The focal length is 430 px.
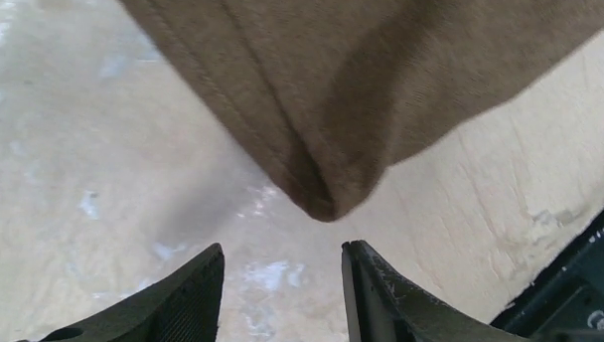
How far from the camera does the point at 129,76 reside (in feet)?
0.54

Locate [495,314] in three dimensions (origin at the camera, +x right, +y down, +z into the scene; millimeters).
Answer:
(126, 93, 271)

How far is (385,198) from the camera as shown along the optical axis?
8.48 inches

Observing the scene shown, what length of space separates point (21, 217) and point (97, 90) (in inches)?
2.43

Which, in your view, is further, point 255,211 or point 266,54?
point 255,211

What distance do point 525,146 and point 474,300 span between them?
0.10 m

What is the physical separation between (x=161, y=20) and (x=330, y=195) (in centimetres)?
9.5

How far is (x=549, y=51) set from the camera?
19.1 centimetres

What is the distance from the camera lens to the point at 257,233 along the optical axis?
0.20 meters

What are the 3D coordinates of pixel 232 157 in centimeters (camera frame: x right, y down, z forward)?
(-3.0, -0.6, 18.7)

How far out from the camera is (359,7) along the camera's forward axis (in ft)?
0.56

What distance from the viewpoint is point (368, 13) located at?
0.565 ft

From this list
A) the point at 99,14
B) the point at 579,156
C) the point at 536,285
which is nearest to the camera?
the point at 99,14

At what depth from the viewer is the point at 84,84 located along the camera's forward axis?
0.16 m

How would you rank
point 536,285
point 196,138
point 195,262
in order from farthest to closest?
point 536,285
point 196,138
point 195,262

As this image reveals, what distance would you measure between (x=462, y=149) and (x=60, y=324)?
210mm

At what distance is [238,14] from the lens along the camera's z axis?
16.1 cm

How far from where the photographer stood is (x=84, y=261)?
0.19 m

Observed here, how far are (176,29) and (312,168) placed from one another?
7.7 cm

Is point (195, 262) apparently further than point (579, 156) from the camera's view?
No

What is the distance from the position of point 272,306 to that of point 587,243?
206 mm

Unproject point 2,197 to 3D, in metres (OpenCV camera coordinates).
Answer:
(-0.118, 0.010, 0.169)

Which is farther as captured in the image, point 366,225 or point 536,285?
point 536,285
